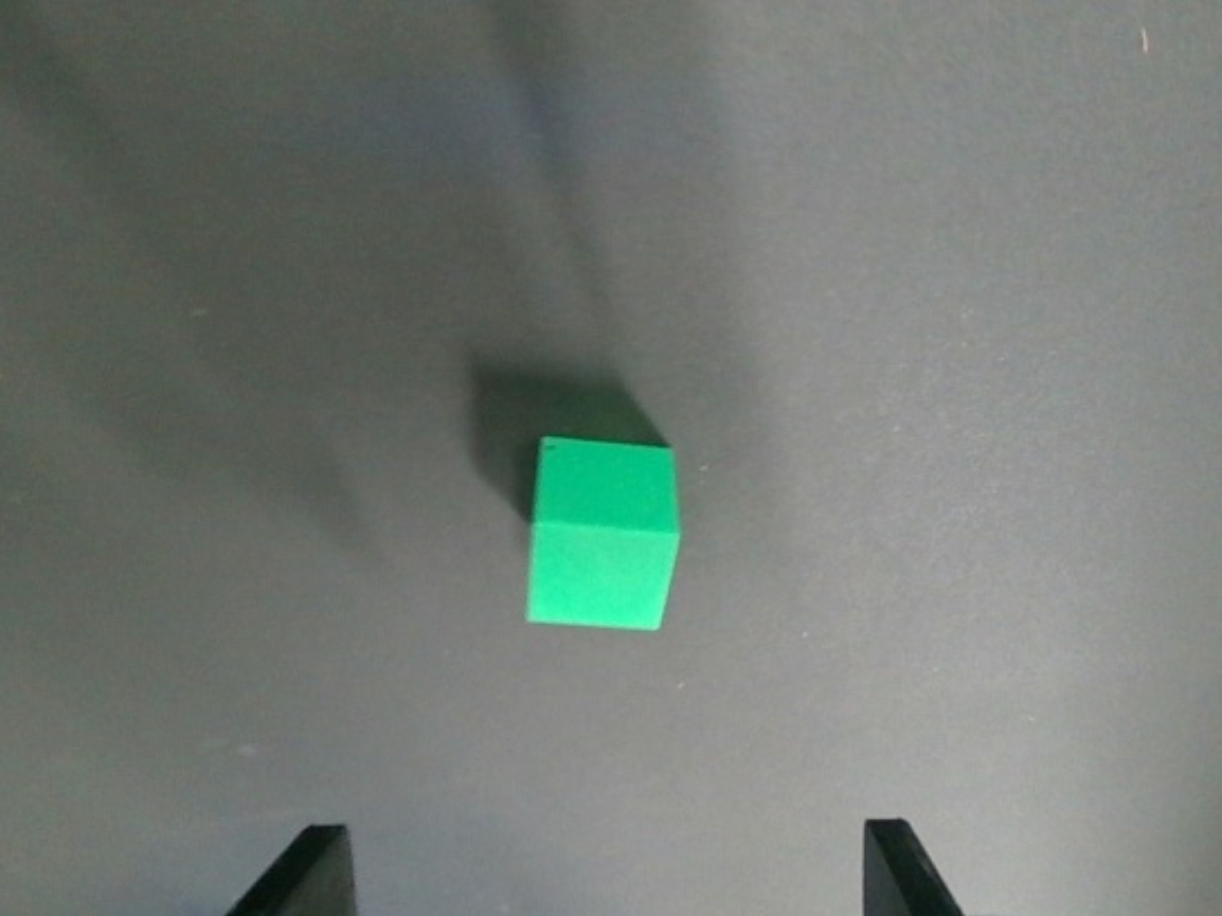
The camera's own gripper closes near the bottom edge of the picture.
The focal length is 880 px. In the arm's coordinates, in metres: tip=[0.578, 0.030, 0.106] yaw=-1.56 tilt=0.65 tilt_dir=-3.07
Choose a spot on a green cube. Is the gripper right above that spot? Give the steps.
Green cube: at (606, 496)
Going straight down, the gripper lands at: (608, 590)
Gap right in the picture ≈ 0.001 m
Gap up in the picture ≈ 0.020 m
Picture right, in the arm's axes = (cos(yaw), sin(yaw)) = (cos(-1.56), sin(-1.56)) = (0.011, -1.000)
Picture up, in the arm's axes = (-sin(yaw), cos(yaw)) = (1.000, 0.011)
Move = gap right · picture right + gap up · picture up = 0.001 · (0.011, -1.000) + 0.020 · (1.000, 0.011) = (0.020, -0.001) m
Goal = tip + move = (0.578, 0.030) + (0.020, -0.001) = (0.598, 0.029) m
Distance to move = √(0.020² + (-0.001)²) = 0.02002 m
Lined up (within 0.02 m)? 0.02002 ≥ 0.02, so no
